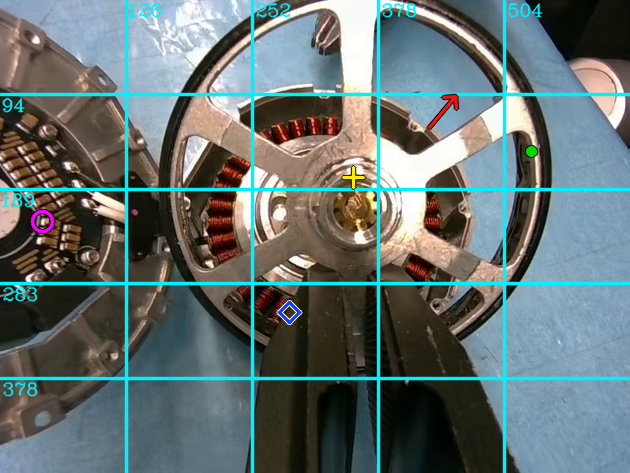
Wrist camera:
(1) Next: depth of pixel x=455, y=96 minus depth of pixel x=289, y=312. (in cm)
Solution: Roughly 10.4 cm farther from the camera.
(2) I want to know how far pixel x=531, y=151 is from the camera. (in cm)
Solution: Its depth is about 8.5 cm.
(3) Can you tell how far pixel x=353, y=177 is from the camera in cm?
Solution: Roughly 8.3 cm.
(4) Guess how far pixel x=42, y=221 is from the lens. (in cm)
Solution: 9.0 cm or so.
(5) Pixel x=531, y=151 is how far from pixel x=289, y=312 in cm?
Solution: Best guess: 6.4 cm.
